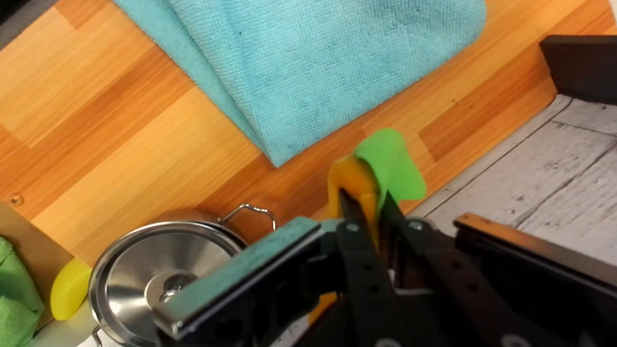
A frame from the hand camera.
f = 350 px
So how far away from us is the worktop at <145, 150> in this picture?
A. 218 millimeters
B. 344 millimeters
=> A
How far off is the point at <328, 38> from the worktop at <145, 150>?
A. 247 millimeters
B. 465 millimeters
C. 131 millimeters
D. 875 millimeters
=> C
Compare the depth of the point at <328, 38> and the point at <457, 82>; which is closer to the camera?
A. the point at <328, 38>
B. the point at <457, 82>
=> A
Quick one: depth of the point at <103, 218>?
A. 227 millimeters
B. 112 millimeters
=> A
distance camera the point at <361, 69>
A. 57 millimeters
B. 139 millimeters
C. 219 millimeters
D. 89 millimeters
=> C
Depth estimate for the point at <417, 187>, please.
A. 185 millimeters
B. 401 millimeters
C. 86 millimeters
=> A
